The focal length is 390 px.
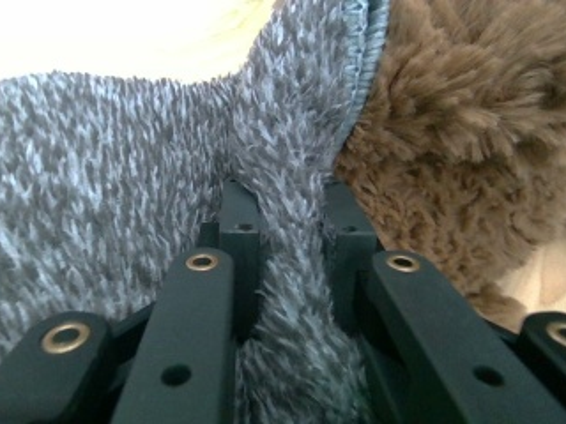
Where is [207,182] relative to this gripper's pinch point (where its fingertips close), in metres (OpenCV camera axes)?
(-0.023, -0.005, 0.022)

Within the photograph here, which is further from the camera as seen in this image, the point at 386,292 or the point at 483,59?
the point at 483,59

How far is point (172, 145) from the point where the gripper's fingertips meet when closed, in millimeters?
50

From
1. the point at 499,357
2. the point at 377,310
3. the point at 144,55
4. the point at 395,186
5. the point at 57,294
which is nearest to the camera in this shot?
the point at 499,357

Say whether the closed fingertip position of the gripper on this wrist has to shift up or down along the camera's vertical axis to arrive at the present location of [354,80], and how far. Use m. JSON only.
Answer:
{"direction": "up", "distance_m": 0.032}

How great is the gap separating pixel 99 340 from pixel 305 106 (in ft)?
0.242

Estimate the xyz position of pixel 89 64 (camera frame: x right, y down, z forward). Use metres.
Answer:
(-0.134, -0.102, 0.256)

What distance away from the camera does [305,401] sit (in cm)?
7.9

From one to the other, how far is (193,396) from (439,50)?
134 millimetres

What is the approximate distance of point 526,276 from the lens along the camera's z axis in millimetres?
217

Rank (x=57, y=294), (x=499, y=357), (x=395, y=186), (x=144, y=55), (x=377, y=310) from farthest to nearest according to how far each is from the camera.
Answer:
1. (x=144, y=55)
2. (x=395, y=186)
3. (x=57, y=294)
4. (x=377, y=310)
5. (x=499, y=357)

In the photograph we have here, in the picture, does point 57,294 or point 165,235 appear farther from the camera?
point 165,235

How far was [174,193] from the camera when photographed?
0.127 meters

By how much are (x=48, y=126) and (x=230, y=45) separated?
0.628 ft

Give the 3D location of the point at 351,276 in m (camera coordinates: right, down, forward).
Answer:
(0.015, 0.014, 0.085)

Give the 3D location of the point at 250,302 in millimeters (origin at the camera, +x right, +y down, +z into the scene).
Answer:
(-7, 20, 86)

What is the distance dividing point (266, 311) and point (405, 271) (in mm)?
31

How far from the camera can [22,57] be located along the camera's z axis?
25.2 cm

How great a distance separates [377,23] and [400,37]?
3.4 cm

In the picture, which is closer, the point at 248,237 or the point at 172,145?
the point at 248,237

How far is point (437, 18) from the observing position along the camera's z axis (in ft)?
0.464

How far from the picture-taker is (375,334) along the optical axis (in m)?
0.076

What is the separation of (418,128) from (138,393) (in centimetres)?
12.8

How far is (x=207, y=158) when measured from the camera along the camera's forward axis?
0.134 m

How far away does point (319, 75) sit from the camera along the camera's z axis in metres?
0.103

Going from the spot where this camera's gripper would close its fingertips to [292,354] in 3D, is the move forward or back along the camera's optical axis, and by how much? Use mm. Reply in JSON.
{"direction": "back", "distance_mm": 26}

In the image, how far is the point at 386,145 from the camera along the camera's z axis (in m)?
0.142
